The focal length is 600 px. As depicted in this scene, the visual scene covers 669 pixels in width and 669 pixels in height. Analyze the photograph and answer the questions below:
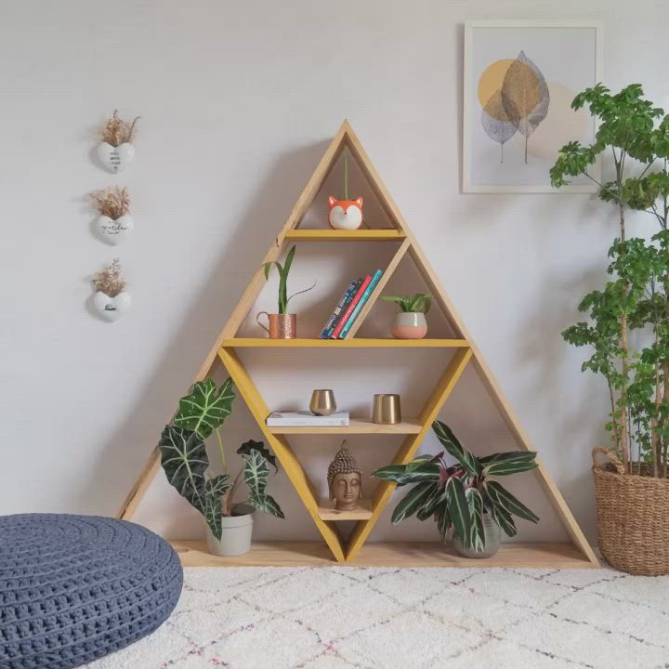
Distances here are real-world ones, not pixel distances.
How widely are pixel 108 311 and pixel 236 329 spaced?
545 mm

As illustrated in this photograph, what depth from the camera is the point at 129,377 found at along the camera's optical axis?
222 centimetres

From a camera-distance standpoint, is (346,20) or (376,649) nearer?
(376,649)

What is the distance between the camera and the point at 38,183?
2.22 m

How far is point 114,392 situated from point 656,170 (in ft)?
6.95

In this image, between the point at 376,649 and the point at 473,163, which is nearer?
the point at 376,649

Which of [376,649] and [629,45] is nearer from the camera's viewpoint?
[376,649]

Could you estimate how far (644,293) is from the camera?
1.99 metres

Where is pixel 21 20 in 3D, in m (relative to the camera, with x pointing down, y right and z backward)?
(-1.15, -1.15, -2.21)

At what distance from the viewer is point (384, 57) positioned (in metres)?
2.19

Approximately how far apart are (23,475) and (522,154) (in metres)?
2.17

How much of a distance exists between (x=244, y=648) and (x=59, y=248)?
5.07 feet

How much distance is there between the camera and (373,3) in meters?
2.19

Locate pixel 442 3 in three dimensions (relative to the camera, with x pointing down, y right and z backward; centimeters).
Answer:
(-120, 39, -218)

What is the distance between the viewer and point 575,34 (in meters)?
2.16

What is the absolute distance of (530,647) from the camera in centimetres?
143

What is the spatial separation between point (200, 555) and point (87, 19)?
1.95m

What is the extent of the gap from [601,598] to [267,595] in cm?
95

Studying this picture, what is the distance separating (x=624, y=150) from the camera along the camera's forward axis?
191cm

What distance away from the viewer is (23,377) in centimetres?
223

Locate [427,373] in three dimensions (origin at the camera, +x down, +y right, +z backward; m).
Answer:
(0.14, 0.34, -2.20)
